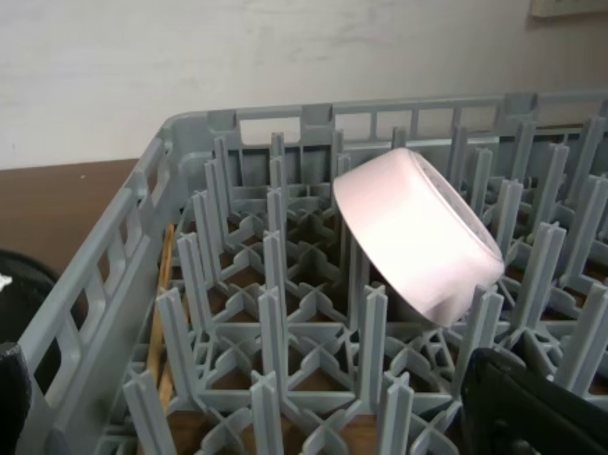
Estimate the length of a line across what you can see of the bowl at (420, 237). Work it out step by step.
Actual span ~ 10.2 cm
Opposite edges: (362, 164), (471, 296)
Span in the image = sqrt((471 - 362)**2 + (296 - 164)**2) = 171 px
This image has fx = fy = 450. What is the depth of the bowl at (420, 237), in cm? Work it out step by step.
Depth = focal length * actual span / span in the image = 450 * 10.2 / 171 = 26.8 cm
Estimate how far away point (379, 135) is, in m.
0.482
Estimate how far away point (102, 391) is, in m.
0.259
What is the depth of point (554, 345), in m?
0.280
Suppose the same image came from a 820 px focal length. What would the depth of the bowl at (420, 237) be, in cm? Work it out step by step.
Depth = focal length * actual span / span in the image = 820 * 10.2 / 171 = 48.9 cm
